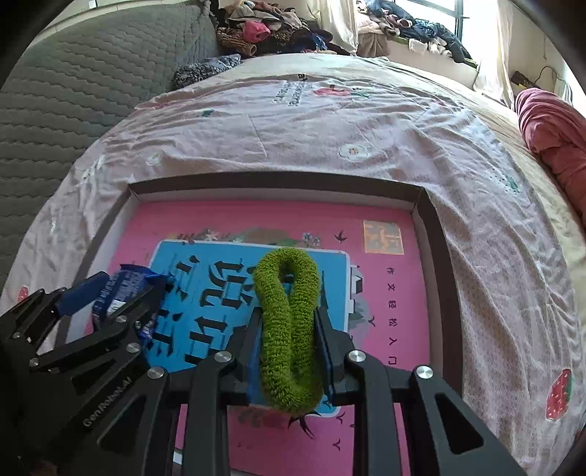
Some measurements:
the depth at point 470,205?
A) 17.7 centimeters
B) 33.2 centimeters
A
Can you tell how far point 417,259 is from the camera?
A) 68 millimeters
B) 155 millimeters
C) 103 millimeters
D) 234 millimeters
B
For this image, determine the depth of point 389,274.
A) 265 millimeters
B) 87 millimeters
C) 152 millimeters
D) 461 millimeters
C
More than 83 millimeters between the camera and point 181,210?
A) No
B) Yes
B
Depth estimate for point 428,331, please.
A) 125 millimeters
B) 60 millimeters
A
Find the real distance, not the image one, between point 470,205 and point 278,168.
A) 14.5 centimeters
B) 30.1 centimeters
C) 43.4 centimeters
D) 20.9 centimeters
D
